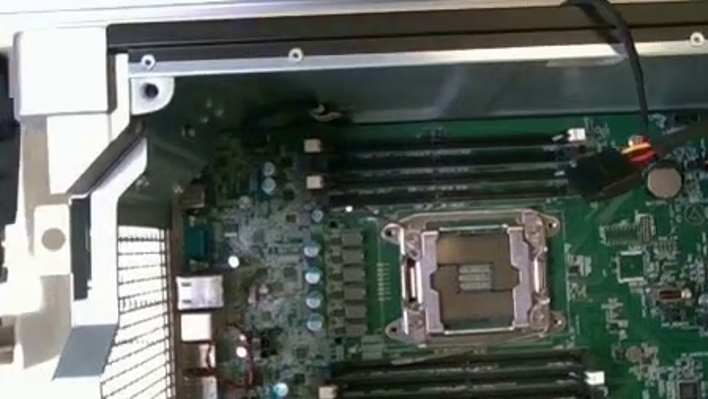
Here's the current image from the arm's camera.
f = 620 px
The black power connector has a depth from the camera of 22.6 cm.
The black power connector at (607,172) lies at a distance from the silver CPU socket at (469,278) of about 14.6 cm.
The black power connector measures 2.4 cm across.
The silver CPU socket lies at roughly 35.8 cm from the camera.
